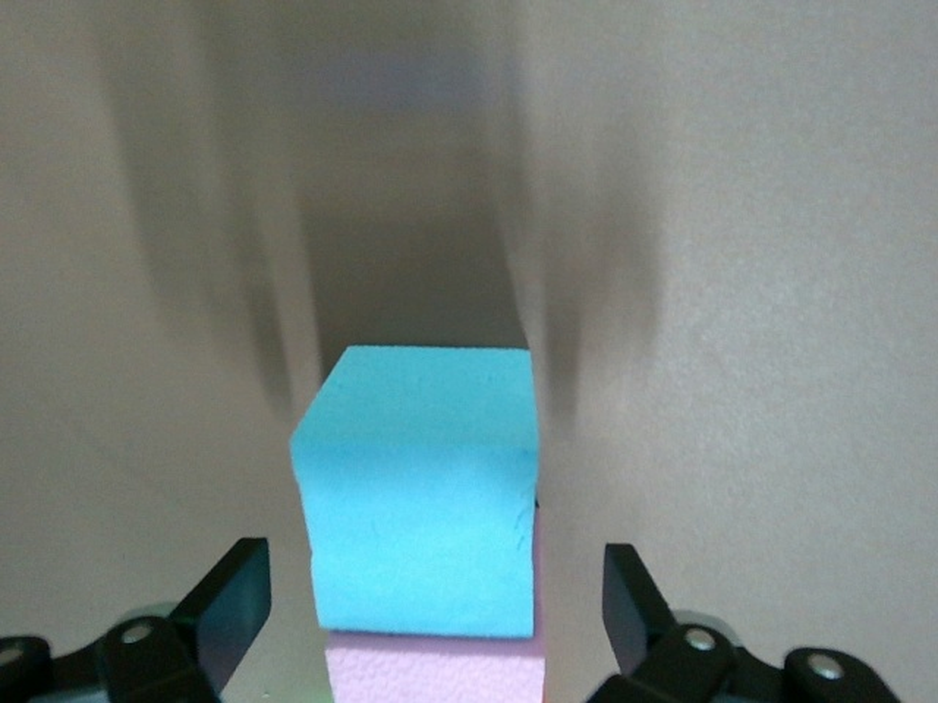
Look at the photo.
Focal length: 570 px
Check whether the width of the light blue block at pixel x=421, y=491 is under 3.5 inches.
yes

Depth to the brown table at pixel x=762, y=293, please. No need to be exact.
approx. 6 inches

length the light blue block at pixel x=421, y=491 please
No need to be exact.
approx. 3 inches

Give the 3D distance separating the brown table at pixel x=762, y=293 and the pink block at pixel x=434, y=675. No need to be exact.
approx. 5 inches

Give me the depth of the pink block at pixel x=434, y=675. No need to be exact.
approx. 6 inches

